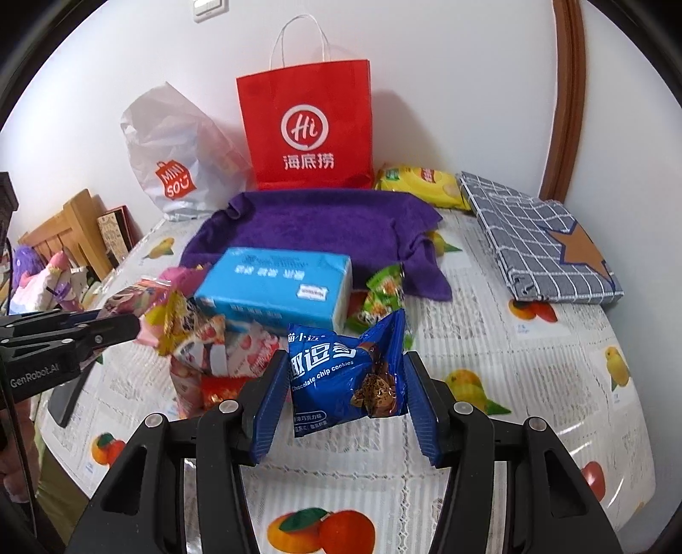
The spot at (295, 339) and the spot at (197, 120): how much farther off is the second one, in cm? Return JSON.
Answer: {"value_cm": 24.1}
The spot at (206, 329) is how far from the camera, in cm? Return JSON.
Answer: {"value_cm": 21.2}
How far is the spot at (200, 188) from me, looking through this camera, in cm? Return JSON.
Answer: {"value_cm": 42.7}
